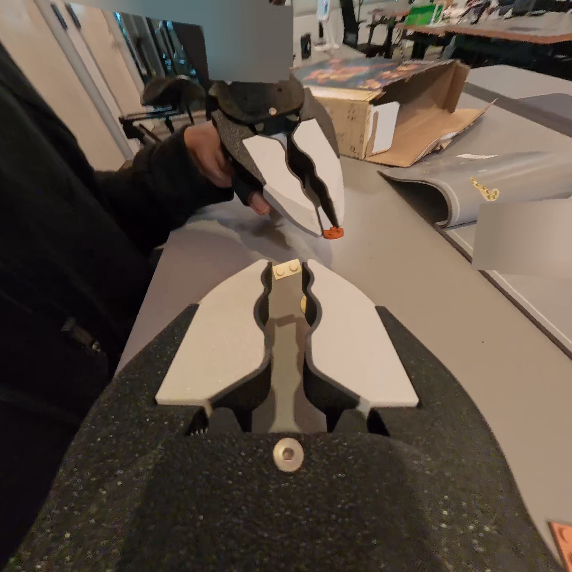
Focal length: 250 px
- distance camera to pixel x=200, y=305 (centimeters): 9.4
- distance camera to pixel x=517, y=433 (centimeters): 14.2
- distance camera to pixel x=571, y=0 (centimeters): 214.2
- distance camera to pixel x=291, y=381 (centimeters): 17.6
